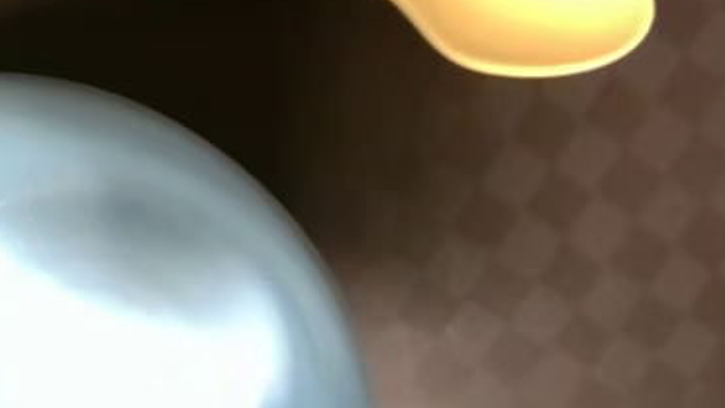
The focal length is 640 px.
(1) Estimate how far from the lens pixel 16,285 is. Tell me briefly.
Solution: Pixel 16,285 sits 118 mm from the camera.
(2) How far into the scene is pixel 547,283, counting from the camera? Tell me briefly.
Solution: Seen from the camera, pixel 547,283 lies at a depth of 159 mm.
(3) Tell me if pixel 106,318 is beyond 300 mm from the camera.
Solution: nope
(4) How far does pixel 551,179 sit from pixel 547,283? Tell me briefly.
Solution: The segment joining pixel 547,283 and pixel 551,179 has a length of 25 mm.
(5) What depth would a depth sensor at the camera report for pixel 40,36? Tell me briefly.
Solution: The depth of pixel 40,36 is 134 mm.
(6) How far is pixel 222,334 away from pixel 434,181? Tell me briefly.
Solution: A string stretched from pixel 222,334 to pixel 434,181 would measure 60 mm.
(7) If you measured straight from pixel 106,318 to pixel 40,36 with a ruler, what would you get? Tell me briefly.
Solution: Measured in 3D, the distance from pixel 106,318 to pixel 40,36 is 64 mm.
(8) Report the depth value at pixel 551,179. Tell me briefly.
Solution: The depth of pixel 551,179 is 156 mm.
